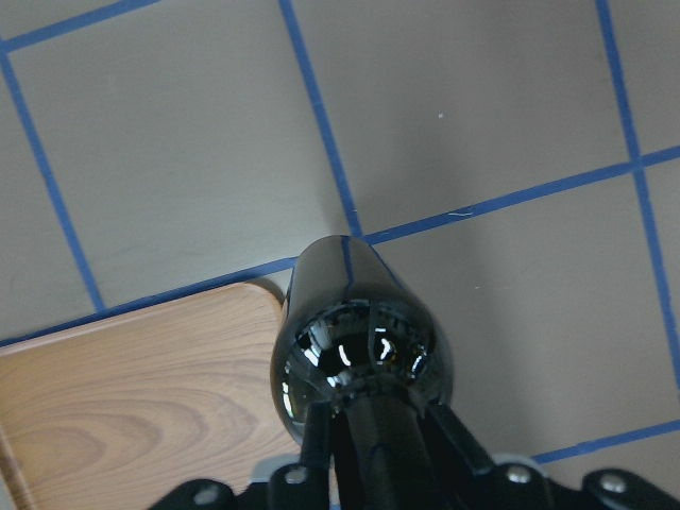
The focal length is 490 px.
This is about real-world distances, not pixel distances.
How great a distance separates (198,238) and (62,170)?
0.131 m

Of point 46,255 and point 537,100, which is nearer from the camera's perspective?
point 537,100

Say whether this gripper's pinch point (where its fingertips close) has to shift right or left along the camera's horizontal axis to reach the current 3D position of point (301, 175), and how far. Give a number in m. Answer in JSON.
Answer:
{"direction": "left", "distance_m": 0.048}

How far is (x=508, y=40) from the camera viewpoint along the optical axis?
1.318ft

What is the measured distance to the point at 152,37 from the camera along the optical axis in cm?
40.9

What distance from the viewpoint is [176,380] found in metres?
0.454

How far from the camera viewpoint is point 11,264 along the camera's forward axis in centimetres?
44.3

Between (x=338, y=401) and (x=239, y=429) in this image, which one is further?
(x=239, y=429)

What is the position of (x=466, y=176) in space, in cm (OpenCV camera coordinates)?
(10.6, -6.8, 42.0)

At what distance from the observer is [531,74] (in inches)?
15.95

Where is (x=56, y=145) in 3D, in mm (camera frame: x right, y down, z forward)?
(-247, -97, 425)

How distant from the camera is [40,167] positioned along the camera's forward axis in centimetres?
42.9

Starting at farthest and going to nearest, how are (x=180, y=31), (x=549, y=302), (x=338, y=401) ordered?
(x=549, y=302), (x=180, y=31), (x=338, y=401)

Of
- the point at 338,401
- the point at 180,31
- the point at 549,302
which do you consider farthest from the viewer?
the point at 549,302

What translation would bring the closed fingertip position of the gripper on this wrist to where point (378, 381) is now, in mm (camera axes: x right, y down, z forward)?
(-1, -16, 2)

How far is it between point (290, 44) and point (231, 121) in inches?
3.18

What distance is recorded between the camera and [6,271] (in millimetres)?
444

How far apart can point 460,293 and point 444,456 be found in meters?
0.315

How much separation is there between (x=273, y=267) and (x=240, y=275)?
0.031 metres

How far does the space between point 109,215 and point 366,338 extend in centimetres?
34.1

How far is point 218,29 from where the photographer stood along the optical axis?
0.407m

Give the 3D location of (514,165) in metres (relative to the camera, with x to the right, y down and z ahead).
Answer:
(0.145, -0.078, 0.417)

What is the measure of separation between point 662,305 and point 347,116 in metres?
0.321

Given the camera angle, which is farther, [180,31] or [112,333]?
[112,333]

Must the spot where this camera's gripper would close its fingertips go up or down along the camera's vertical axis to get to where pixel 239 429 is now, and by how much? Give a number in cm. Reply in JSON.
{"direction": "down", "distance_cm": 10.4}

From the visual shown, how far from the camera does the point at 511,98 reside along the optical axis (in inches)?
16.09

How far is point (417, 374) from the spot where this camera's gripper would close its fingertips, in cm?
2.7
